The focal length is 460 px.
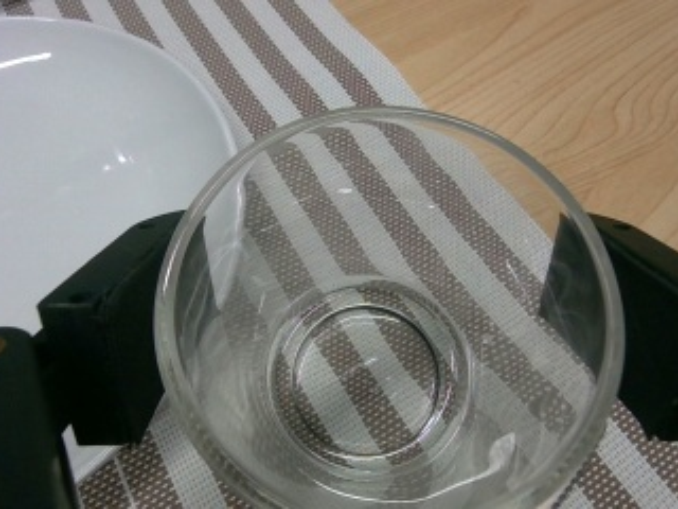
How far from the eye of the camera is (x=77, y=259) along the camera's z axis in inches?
6.60

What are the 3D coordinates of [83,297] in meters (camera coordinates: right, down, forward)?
(-0.038, 0.007, 0.070)

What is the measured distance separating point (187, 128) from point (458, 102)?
11.5 cm

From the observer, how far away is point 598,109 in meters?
0.199

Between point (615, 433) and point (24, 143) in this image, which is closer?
point (615, 433)

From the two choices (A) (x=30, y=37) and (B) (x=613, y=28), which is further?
(B) (x=613, y=28)

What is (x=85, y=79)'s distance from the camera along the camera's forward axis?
19.8 centimetres

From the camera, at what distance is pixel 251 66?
211 millimetres

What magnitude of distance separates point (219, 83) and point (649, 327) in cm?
19.1

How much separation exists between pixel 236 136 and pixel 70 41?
0.272ft

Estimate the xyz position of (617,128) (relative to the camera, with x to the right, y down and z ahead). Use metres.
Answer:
(0.121, -0.055, 0.194)

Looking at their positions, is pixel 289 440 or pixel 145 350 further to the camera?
pixel 289 440

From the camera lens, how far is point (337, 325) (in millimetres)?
156

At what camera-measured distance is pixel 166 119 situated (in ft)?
0.612

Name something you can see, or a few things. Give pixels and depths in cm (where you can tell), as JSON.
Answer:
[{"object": "plate", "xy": [41, 160], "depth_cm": 18.6}, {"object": "glass", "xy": [384, 319]}]

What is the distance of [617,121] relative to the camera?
19.6 centimetres

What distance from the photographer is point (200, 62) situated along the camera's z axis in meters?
0.213
